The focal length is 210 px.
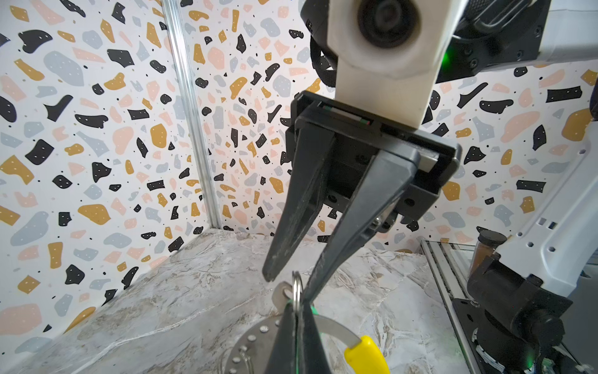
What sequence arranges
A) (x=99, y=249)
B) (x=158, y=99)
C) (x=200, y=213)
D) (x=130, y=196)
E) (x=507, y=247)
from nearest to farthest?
(x=507, y=247), (x=99, y=249), (x=130, y=196), (x=158, y=99), (x=200, y=213)

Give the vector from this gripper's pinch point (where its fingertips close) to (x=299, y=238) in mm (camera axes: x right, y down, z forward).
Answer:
(3, -27, 34)

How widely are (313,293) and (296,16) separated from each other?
65.8cm

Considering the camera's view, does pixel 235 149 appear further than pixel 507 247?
Yes

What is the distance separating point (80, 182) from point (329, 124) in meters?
0.594

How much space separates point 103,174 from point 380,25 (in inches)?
25.26

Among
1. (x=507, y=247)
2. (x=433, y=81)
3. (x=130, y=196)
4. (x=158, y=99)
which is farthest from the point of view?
(x=158, y=99)

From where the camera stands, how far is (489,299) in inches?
11.27

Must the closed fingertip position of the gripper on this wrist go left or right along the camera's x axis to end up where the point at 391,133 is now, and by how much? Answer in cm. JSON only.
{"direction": "right", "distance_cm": 5.7}

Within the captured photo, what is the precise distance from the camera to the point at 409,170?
0.334ft

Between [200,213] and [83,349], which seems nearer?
[83,349]

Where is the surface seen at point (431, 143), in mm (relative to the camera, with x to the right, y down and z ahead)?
(75, -27, 114)

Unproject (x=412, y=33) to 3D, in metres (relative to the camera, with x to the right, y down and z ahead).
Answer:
(0.041, -0.053, 0.072)

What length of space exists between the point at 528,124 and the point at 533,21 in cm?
50.0

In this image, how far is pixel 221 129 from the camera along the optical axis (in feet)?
2.354

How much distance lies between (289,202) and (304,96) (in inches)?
2.72

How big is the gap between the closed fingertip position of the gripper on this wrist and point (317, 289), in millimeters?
16

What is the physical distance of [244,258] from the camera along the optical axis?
60.0 centimetres

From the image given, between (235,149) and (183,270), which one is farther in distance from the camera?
(235,149)

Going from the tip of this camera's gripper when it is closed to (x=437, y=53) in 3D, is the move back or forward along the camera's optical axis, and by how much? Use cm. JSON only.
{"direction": "back", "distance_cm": 2.1}

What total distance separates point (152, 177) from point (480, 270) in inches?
30.09

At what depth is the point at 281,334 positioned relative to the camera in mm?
73

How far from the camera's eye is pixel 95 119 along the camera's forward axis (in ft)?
1.567

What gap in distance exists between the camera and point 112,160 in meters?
0.513

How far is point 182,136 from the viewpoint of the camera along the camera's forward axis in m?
0.695

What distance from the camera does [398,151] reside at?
0.106m

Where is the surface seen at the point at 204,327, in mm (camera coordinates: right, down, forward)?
(-177, 237, 409)
